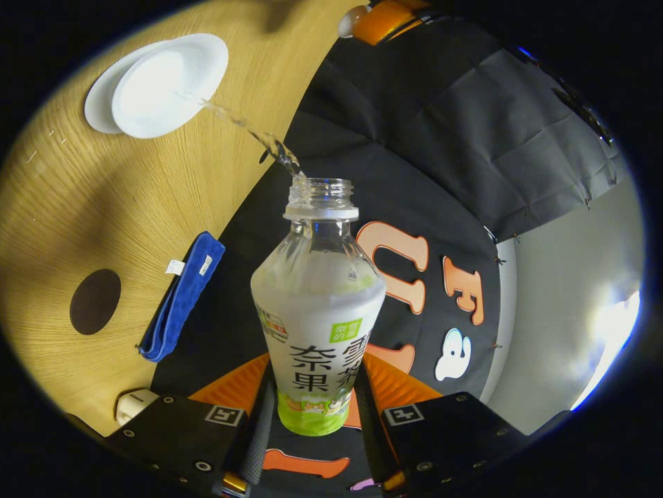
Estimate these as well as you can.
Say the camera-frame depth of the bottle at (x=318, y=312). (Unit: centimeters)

6.7 centimeters

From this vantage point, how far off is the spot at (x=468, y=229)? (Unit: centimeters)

93.1 centimeters

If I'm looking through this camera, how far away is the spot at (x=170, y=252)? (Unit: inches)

11.8 inches

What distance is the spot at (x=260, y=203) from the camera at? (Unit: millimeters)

591 millimeters

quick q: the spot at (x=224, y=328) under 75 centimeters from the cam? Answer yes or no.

yes

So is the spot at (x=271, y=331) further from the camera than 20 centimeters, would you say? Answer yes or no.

no

